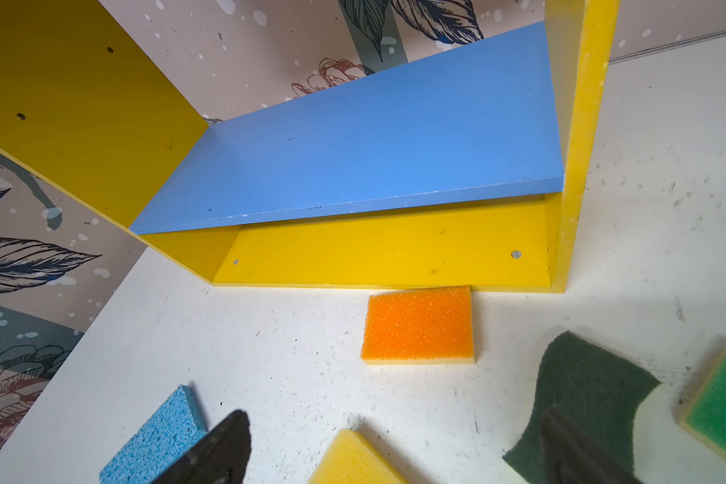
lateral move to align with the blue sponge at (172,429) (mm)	left by 264
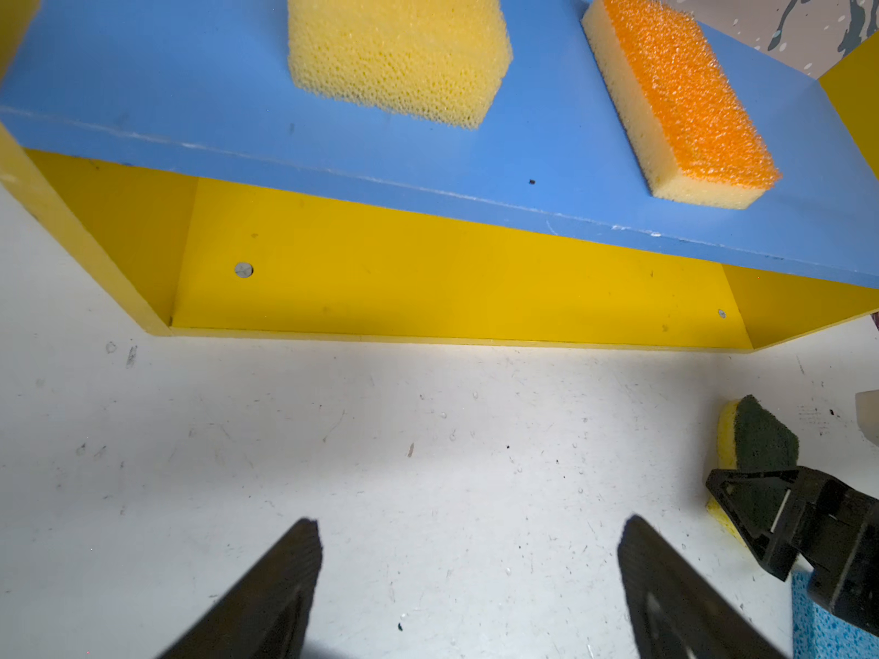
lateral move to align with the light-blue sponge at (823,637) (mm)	right by 267
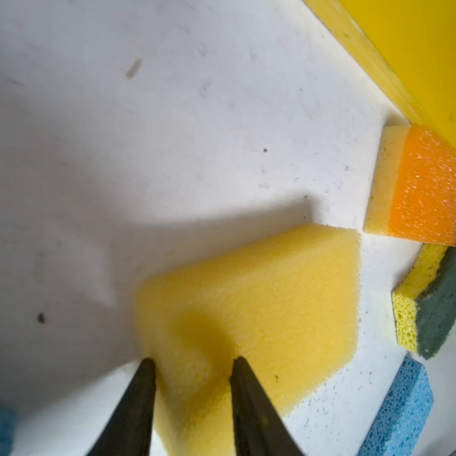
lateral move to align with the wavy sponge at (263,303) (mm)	right by 28
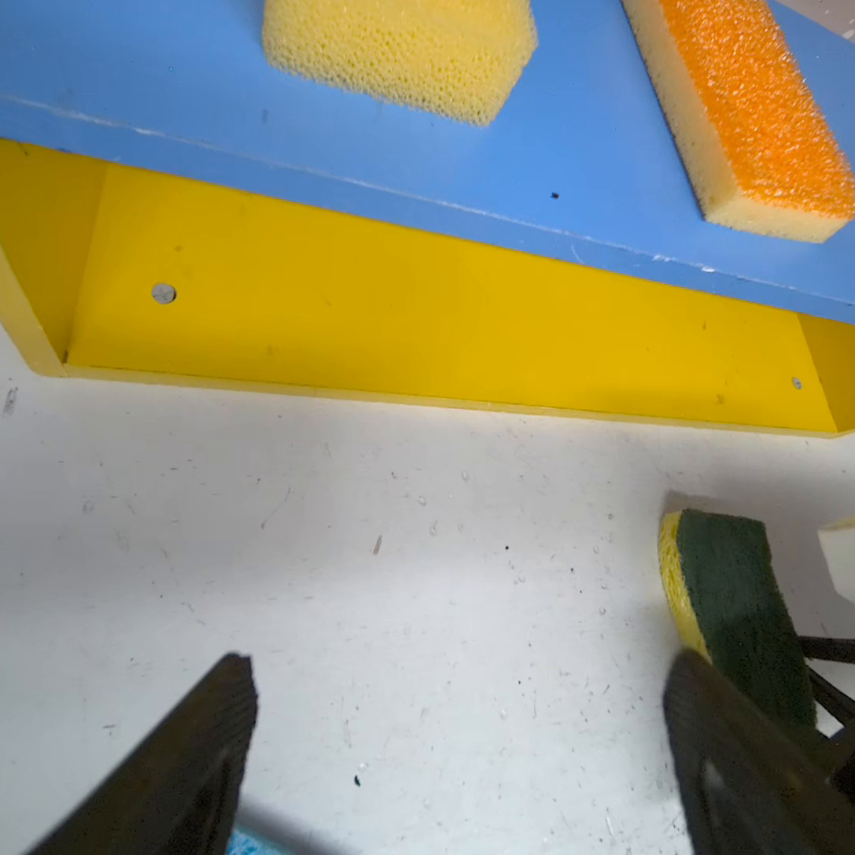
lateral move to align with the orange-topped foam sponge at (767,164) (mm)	right by 108
